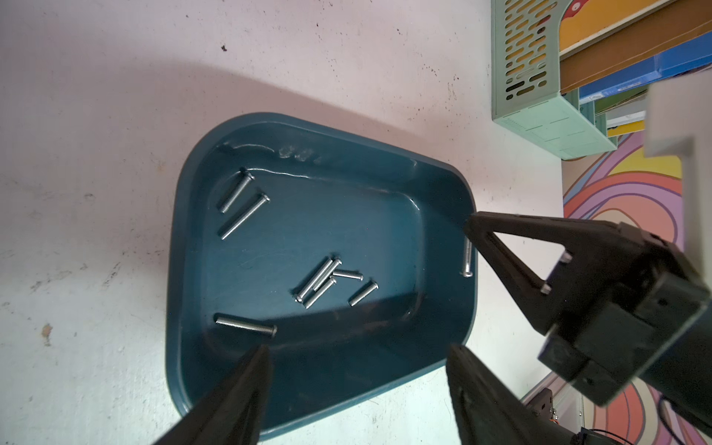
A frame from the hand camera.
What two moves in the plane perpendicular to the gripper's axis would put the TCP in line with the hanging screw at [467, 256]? 0.110 m right and 0.054 m down
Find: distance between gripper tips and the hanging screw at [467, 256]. Roughly 0.187 m
